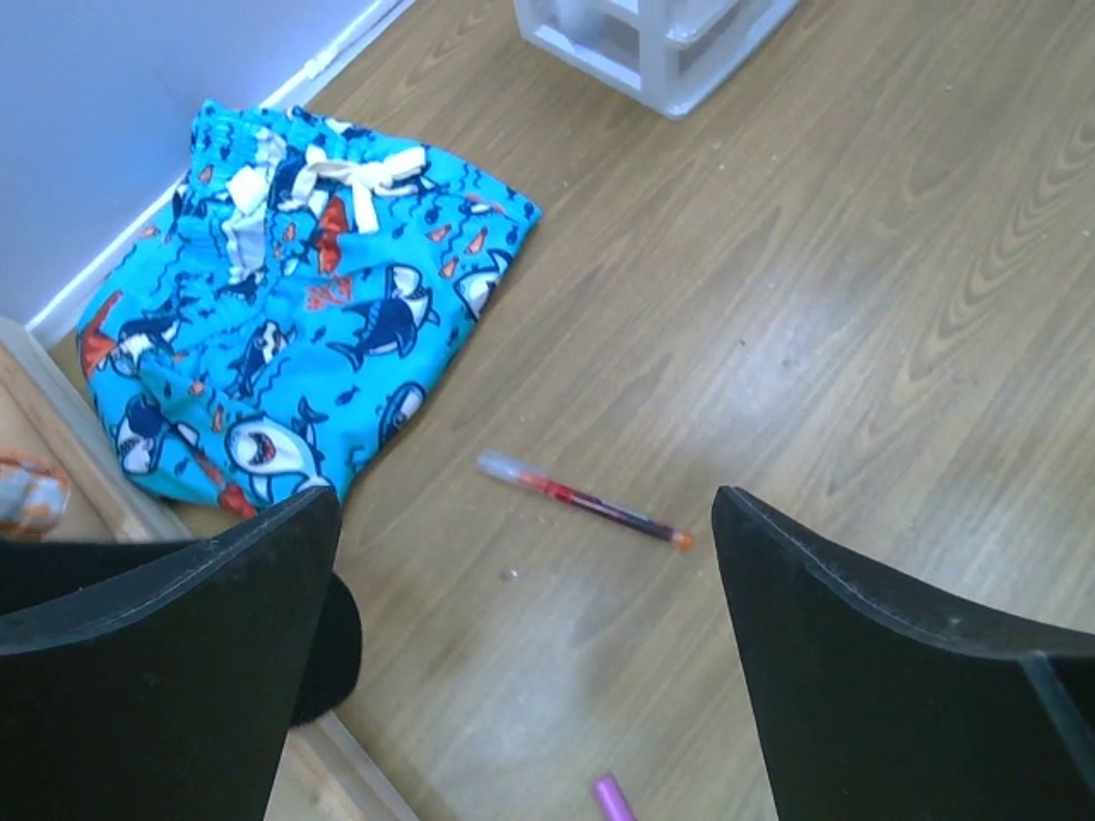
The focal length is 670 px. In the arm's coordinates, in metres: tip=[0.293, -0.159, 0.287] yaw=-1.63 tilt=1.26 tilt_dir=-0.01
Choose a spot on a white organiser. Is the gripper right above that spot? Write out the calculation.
White organiser: at (668, 52)
Going straight down, the gripper lands at: (617, 619)
Error right in the picture: about 0.055 m
Error up in the picture: about 0.361 m
Picture right, in the arm's axes = (cos(yaw), sin(yaw)) = (cos(-1.63), sin(-1.63)) = (-0.059, -0.998)
Picture up, in the arm's axes = (-sin(yaw), cos(yaw)) = (0.998, -0.059)
Move = error right * picture right + error up * picture up = 0.055 * (-0.059, -0.998) + 0.361 * (0.998, -0.059) = (0.357, -0.076) m
Target = tip + move = (0.293, -0.159) + (0.357, -0.076) = (0.650, -0.235) m
Length of the move = sqrt(0.357^2 + (-0.076)^2) = 0.365 m
Lined up (within 0.02 m)? 0.365 >= 0.02, so no
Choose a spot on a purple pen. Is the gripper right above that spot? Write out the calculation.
Purple pen: at (606, 791)
Going straight down, the gripper lands at: (617, 619)
Error right in the picture: about -0.009 m
Error up in the picture: about -0.090 m
Picture right, in the arm's axes = (cos(yaw), sin(yaw)) = (cos(-1.63), sin(-1.63)) = (-0.059, -0.998)
Picture up, in the arm's axes = (-sin(yaw), cos(yaw)) = (0.998, -0.059)
Move = error right * picture right + error up * picture up = -0.009 * (-0.059, -0.998) + (-0.090) * (0.998, -0.059) = (-0.089, 0.014) m
Target = tip + move = (0.293, -0.159) + (-0.089, 0.014) = (0.204, -0.145) m
Length of the move = sqrt((-0.089)^2 + 0.014^2) = 0.090 m
Lined up (within 0.02 m)? 0.090 >= 0.02, so no
